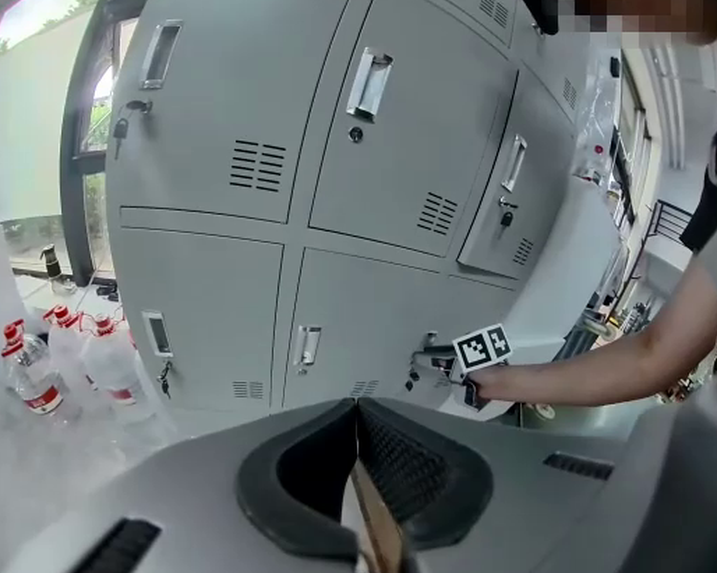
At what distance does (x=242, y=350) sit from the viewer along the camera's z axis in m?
0.363

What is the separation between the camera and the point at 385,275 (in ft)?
1.236

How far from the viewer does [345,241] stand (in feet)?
1.069

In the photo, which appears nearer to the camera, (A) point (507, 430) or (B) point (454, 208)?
(A) point (507, 430)

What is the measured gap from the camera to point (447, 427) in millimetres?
70

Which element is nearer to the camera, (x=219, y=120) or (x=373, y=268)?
(x=219, y=120)

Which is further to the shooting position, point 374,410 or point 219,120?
point 219,120

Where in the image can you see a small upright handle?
(370, 82)

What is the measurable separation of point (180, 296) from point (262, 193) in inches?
8.49

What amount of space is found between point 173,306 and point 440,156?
1.649 ft

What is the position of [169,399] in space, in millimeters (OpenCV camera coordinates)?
(-462, 273, 364)

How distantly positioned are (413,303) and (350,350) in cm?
16.8

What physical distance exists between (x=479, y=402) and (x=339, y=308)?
0.339 metres

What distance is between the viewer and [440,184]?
0.324 metres

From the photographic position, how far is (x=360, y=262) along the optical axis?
1.152ft

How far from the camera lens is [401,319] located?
1.447 ft

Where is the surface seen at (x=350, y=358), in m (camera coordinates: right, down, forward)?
(-0.017, 0.163, 0.455)

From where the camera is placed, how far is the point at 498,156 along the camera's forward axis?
322mm
